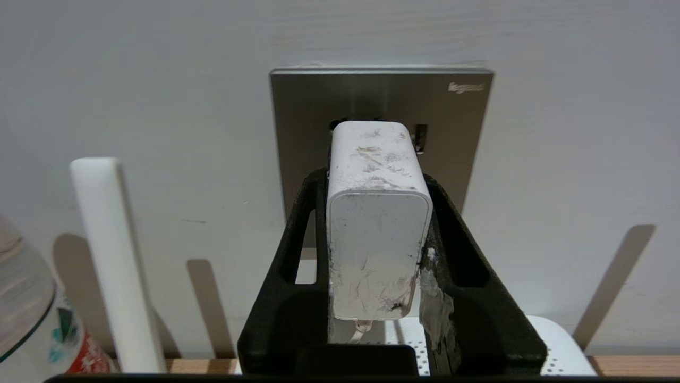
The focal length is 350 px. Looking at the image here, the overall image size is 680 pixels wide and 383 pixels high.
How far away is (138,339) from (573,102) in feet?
0.630

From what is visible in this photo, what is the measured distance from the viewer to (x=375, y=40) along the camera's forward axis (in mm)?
130

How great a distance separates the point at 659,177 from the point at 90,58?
0.256m

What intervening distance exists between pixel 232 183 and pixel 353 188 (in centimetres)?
8.7

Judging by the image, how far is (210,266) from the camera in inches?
7.57

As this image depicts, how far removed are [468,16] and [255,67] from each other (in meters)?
0.082

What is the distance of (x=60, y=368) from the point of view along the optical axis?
5.04 inches

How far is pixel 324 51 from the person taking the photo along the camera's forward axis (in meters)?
0.132

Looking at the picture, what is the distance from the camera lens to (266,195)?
0.167 metres

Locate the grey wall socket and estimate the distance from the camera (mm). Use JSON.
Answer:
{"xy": [318, 106], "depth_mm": 133}

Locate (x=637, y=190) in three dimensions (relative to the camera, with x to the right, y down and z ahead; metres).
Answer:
(0.145, -0.003, 0.168)

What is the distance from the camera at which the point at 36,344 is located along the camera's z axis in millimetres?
118

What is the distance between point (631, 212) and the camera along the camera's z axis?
0.174 metres

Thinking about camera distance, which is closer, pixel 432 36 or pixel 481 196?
pixel 432 36

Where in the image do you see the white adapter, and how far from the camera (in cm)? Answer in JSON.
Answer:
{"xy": [376, 223], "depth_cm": 10.1}

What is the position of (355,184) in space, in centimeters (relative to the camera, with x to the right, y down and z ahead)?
(0.4, -0.3, 9.7)

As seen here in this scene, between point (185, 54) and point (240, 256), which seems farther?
point (240, 256)

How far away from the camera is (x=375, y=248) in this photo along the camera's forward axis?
0.107 metres

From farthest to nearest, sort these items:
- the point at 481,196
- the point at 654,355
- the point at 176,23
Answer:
1. the point at 654,355
2. the point at 481,196
3. the point at 176,23
